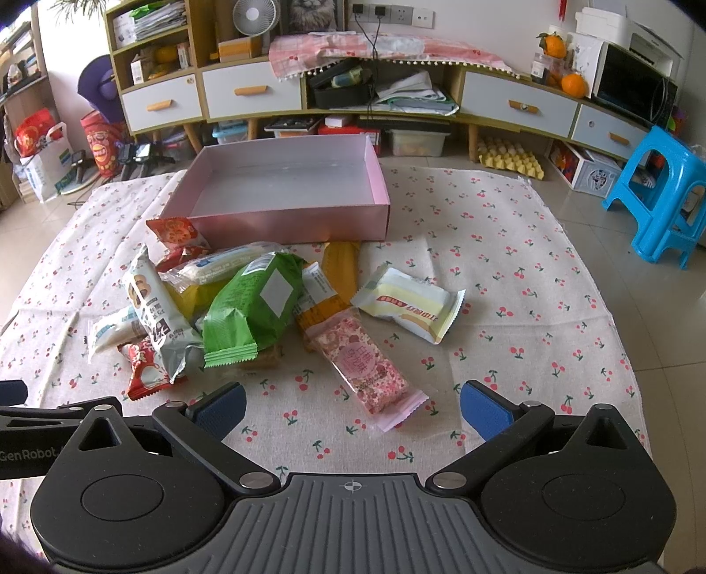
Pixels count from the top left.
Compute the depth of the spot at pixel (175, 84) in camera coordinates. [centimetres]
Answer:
87.1 centimetres from the camera.
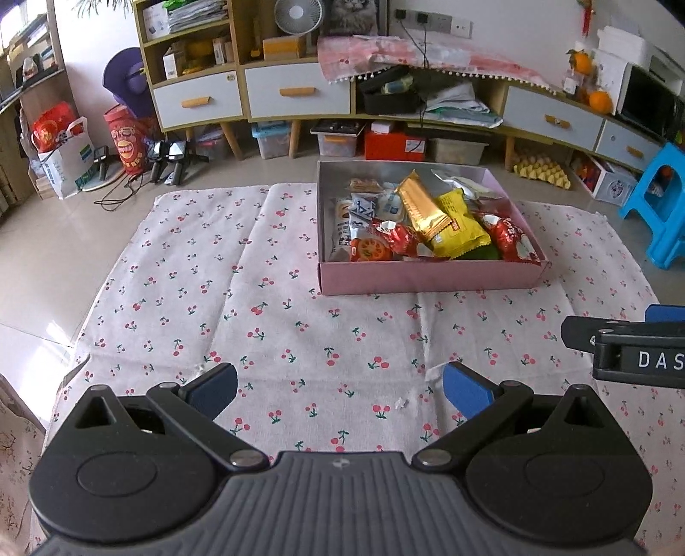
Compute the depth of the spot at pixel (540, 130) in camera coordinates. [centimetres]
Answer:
90.8 centimetres from the camera.
